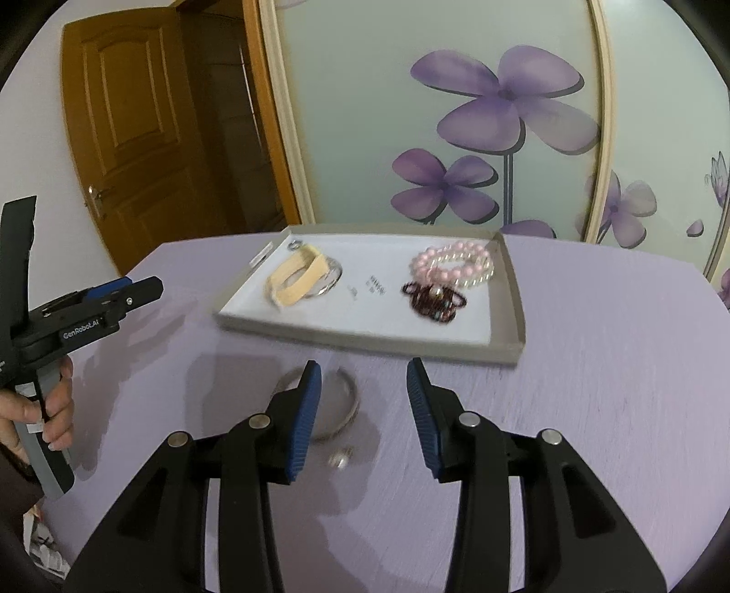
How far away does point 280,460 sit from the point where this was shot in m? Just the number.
0.065
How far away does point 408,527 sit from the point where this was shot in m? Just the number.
0.119
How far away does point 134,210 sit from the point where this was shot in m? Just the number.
0.974
